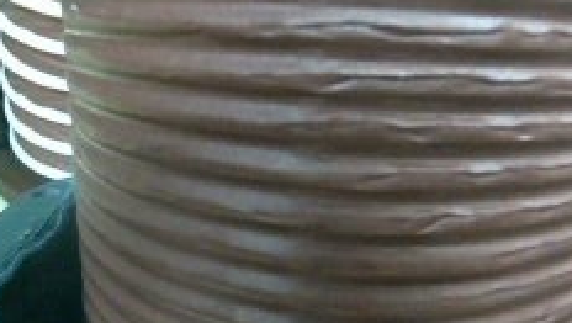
viewer distance to the point at (35, 287):
6.9 cm
viewer distance to the ribbed brown cup @ (346, 159):
5.0 cm
viewer distance to the point at (363, 131):
4.9 cm
